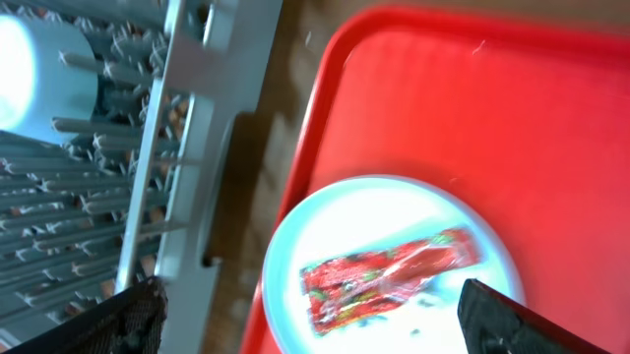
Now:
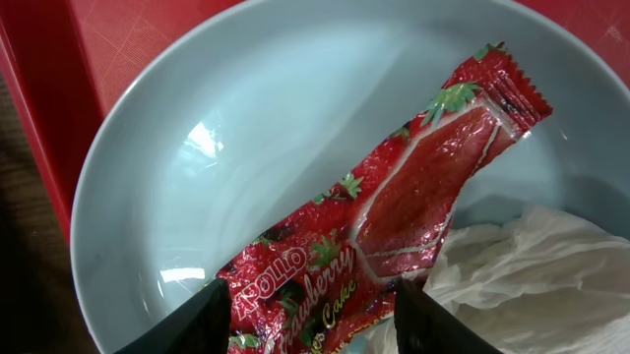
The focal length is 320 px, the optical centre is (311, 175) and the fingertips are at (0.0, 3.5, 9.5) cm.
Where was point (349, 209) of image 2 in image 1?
[386, 263]
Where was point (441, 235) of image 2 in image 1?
[417, 289]
